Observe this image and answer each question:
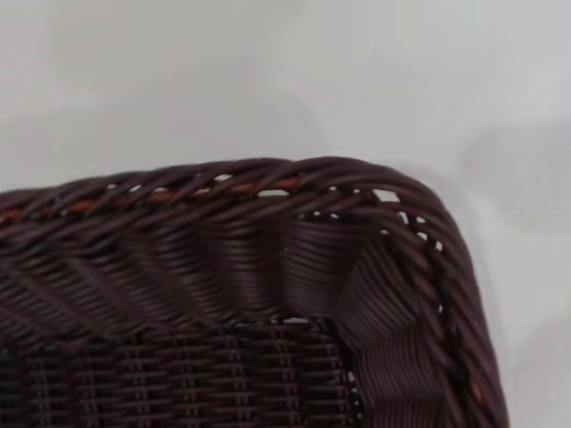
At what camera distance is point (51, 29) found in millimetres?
332

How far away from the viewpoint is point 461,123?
0.32m

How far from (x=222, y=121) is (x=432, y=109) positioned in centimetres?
11.6

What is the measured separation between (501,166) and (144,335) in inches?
8.38

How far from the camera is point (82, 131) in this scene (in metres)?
0.32

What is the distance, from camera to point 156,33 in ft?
1.08

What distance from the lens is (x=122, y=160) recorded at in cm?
32.1

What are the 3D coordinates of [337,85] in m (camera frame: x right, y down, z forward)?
(0.029, -0.072, 0.324)

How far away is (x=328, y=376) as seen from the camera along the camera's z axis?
0.30 metres

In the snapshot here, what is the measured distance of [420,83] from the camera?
322mm

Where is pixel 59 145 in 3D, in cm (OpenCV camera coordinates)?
(-12.3, -3.8, 32.3)

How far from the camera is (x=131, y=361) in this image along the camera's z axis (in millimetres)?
310

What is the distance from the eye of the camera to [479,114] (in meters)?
0.32

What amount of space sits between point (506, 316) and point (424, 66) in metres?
0.14

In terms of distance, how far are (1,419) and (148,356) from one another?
0.270 feet

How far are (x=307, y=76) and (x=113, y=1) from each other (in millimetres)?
118

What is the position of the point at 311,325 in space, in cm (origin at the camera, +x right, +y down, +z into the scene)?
(1.4, 5.9, 30.8)

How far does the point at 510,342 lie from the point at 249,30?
221mm
